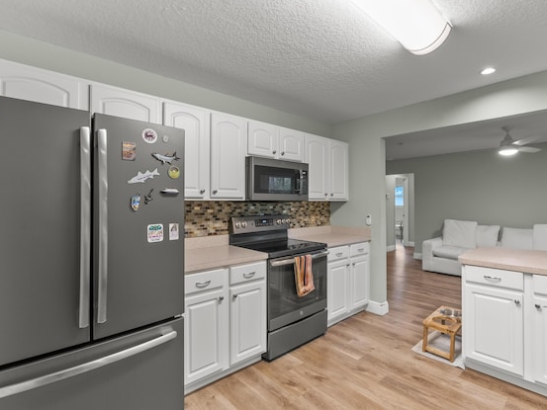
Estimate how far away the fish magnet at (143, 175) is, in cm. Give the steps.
Opposite edges: (127, 181), (159, 174)
True size ≈ 17.3 cm
Size in the image = sqrt((159 - 127)^2 + (181 - 174)^2) = 33 px
Focal length ≈ 290 px
Depth = focal length * true size / size in the image = 290 * 17.3 / 33 = 152.0 cm
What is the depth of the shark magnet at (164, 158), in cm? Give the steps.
Opposite edges: (154, 158), (180, 158)
True size ≈ 14.2 cm
Size in the image = 180 - 154 = 26 px
Depth = focal length * true size / size in the image = 290 * 14.2 / 26 = 158.4 cm
